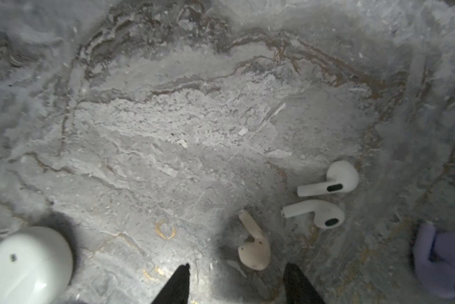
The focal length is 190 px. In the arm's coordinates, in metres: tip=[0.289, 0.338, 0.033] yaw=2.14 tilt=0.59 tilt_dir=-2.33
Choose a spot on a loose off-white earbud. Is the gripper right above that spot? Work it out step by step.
Loose off-white earbud: pixel (254, 249)
Where the gripper would land: (240, 259)
Error right in the picture ≈ 0.010 m
Error up in the picture ≈ 0.009 m
Picture right, in the arm's axes = (cos(yaw), sin(yaw)) = (cos(2.14), sin(2.14)) = (-0.539, 0.842)
Picture up, in the arm's axes = (-sin(yaw), cos(yaw)) = (-0.842, -0.539)
Move = error right · picture right + error up · picture up = 0.010 · (-0.539, 0.842) + 0.009 · (-0.842, -0.539) = (-0.013, 0.004) m
Target = tip + move = (0.289, 0.338) + (-0.013, 0.004) = (0.276, 0.342) m
Distance to move = √((-0.013)² + 0.004²) = 0.014 m
Lined up (within 0.02 m)? 0.014 < 0.02, so yes
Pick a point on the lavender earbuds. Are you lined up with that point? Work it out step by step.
Lavender earbuds: pixel (444, 261)
Where the gripper would land: (240, 259)
Error right in the picture ≈ 0.104 m
Error up in the picture ≈ 0.006 m
Picture right, in the arm's axes = (cos(yaw), sin(yaw)) = (cos(2.14), sin(2.14)) = (-0.539, 0.842)
Picture up, in the arm's axes = (-sin(yaw), cos(yaw)) = (-0.842, -0.539)
Move = error right · picture right + error up · picture up = 0.104 · (-0.539, 0.842) + 0.006 · (-0.842, -0.539) = (-0.061, 0.084) m
Target = tip + move = (0.289, 0.338) + (-0.061, 0.084) = (0.228, 0.422) m
Distance to move = √((-0.061)² + 0.084²) = 0.104 m
Lined up (within 0.02 m)? 0.104 ≥ 0.02, so no
